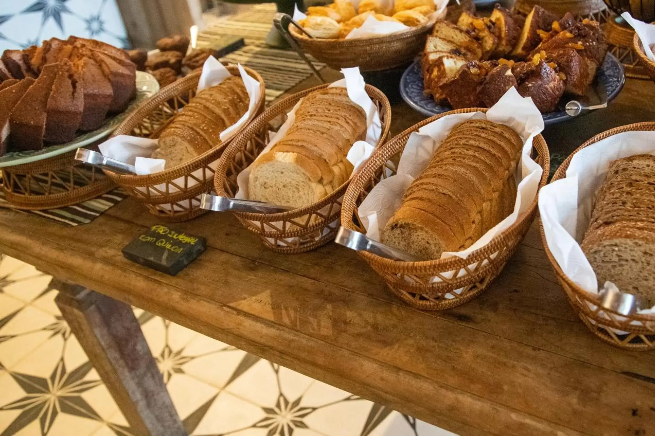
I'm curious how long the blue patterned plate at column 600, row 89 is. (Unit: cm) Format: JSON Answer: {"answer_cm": 34.2}
